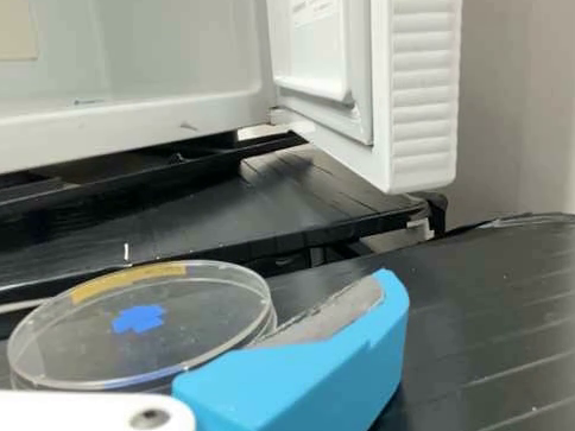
Input: Tell me how far into the scene the point at x=532, y=221 sits, measured from the camera.
Output: 10.5 in.
Input: How far is the point at x=486, y=324 from me, looking through this camera?
Output: 7.1 in.
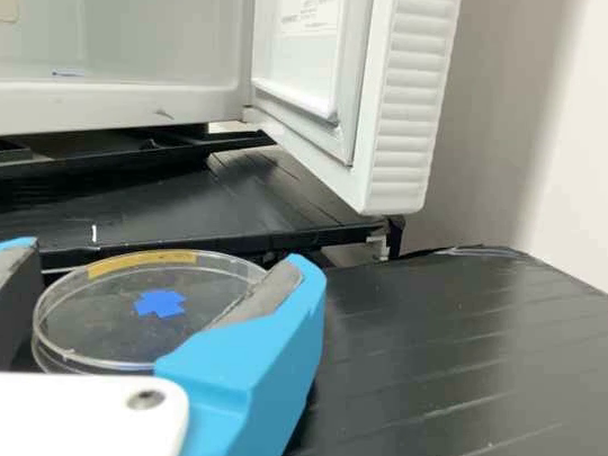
Input: Tell me how far into the scene the point at x=491, y=116 sits, measured from the camera.
Output: 13.0 in.
Input: How far is the point at x=503, y=132 from me, looking through this camera?
Output: 12.7 in.
